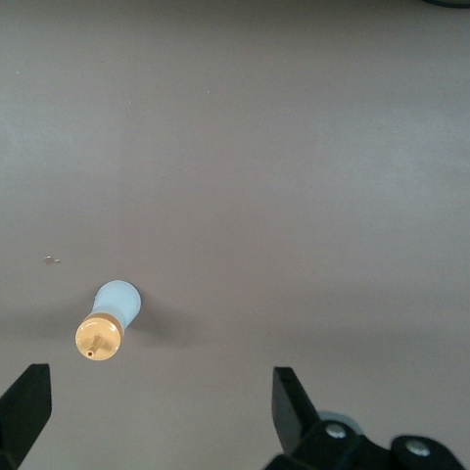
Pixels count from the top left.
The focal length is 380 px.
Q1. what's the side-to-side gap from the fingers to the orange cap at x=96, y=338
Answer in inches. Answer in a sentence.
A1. Lining my fingers up with the orange cap at x=96, y=338 takes a sideways move of 3.7 inches left.

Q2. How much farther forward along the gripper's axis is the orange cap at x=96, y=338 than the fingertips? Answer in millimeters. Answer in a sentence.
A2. The approach depth from the fingertips to the orange cap at x=96, y=338 is about 265 millimeters.

